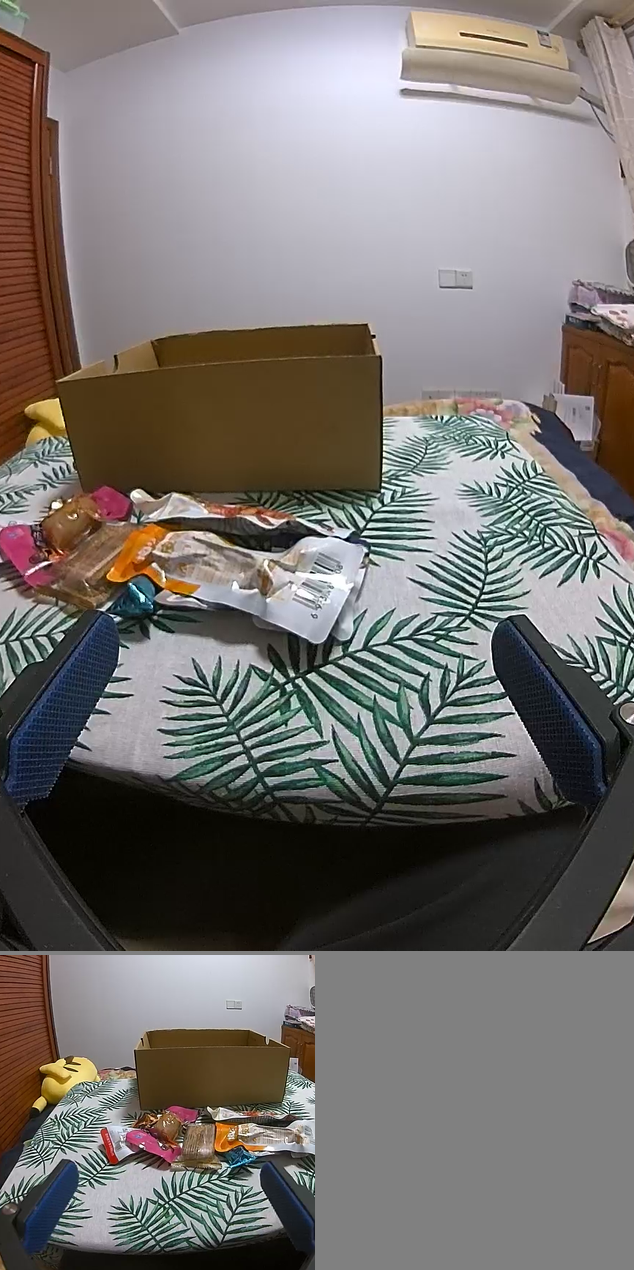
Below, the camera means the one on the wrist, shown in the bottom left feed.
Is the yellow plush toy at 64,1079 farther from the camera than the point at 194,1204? yes
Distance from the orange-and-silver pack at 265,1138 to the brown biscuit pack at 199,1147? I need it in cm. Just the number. 9.8
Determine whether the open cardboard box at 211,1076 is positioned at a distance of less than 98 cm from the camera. yes
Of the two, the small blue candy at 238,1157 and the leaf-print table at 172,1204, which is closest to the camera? leaf-print table
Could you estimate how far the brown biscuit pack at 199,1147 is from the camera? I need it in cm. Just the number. 29.3
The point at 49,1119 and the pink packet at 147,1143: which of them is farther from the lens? point at 49,1119
